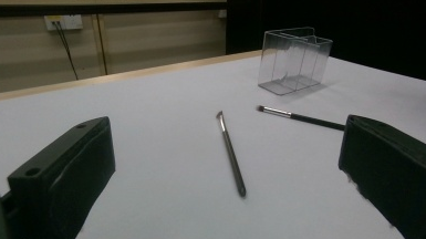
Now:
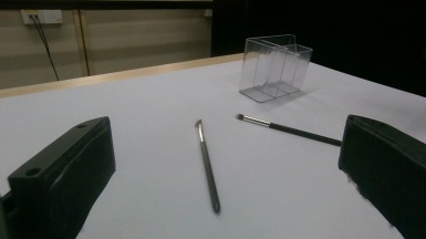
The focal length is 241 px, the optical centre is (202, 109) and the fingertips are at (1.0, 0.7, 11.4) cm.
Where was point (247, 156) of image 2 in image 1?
[269, 145]
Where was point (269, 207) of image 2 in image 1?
[295, 192]
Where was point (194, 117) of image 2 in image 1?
[214, 109]
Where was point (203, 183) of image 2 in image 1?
[227, 169]
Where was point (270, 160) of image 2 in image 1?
[293, 149]
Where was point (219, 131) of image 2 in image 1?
[240, 121]
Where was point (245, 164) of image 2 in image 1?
[268, 152]
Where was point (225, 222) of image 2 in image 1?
[251, 206]
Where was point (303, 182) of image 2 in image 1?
[328, 169]
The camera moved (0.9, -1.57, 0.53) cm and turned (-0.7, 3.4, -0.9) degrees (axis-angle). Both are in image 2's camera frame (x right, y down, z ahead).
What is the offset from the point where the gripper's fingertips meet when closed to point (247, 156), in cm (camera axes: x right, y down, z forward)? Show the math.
Same point in image 1: (269, 145)
Lens distortion: small
Without the rotation = (269, 145) rotated by (0.7, -3.4, 0.9) degrees = (253, 142)
Parallax in y = 142 − 156 = -14 px
Pixels from centre = 142 − 109 = 33 px
Depth = (focal length × move down − pixels from centre × move ahead) / parallax = (241 × (-1.57) − 33 × 0.53) / (-14) = (-378.37 − 17.49) / (-14) = -395.86 / (-14) = 28.3 cm
Right of the camera = (x − centre x) × depth / focal length = (247 − 202) × 28.3 / 241 = 5.3 cm
Down from the camera = (y − centre y) × depth / focal length = (156 − 109) × 28.3 / 241 = 5.5 cm
From the fingertips = (right, down, depth) − fingertips = (5.3, 5.5, 28.3) − (1.0, 0.7, 11.4) = (4.3, 4.8, 16.9) cm
Between the fingers? no
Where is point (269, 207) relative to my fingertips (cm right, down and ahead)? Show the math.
Same point in image 1: (295, 192)
Lens distortion: small
Without the rotation = (295, 192) rotated by (0.7, -3.4, 0.9) degrees = (277, 188)
Parallax in y = 188 − 207 = -19 px
Pixels from centre = 188 − 109 = 79 px
Depth = (focal length × move down − pixels from centre × move ahead) / parallax = (241 × (-1.57) − 79 × 0.53) / (-19) = (-378.37 − 41.87) / (-19) = -420.24 / (-19) = 22.1 cm
Right of the camera = (x − centre x) × depth / focal length = (269 − 202) × 22.1 / 241 = 6.1 cm
Down from the camera = (y − centre y) × depth / focal length = (207 − 109) × 22.1 / 241 = 9.0 cm
From the fingertips = (right, down, depth) − fingertips = (6.1, 9.0, 22.1) − (1.0, 0.7, 11.4) = (5.1, 8.3, 10.7) cm
Between the fingers? no
